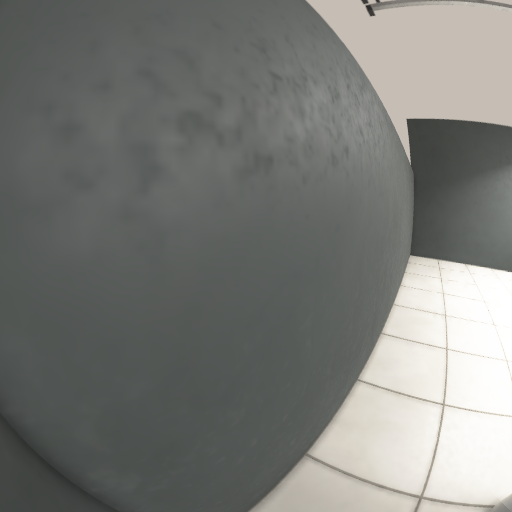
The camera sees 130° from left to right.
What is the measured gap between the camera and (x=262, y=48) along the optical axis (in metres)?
0.229

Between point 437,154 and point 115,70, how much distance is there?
4.729 m

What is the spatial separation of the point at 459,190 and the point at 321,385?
438.0 centimetres

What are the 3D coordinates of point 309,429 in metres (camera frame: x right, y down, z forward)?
(0.197, 0.639, 0.641)

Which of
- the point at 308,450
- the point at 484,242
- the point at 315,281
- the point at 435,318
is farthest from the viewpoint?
the point at 484,242

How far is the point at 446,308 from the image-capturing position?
1.729m

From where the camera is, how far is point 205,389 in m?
0.245

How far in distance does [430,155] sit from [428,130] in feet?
1.627

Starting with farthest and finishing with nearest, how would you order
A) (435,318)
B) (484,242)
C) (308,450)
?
(484,242) > (435,318) > (308,450)

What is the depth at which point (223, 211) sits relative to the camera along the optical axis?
23.3 cm

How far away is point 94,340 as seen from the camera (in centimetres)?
14.4

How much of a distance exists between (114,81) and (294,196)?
10.95 inches

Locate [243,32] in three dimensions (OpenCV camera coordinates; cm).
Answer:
(-1.7, -30.4, 19.8)

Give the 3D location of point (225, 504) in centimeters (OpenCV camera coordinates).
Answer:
(-8.1, 66.4, 33.0)

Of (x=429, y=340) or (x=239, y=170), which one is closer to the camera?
(x=239, y=170)

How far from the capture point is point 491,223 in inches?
95.06

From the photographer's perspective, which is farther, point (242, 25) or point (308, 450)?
point (308, 450)

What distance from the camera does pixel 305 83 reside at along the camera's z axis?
0.317 meters

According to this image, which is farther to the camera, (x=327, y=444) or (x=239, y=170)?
(x=327, y=444)

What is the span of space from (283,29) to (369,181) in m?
0.547

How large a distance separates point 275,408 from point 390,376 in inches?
46.08

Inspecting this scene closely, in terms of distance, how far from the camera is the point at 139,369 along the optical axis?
178mm

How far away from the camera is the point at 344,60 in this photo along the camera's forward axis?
18.10 inches
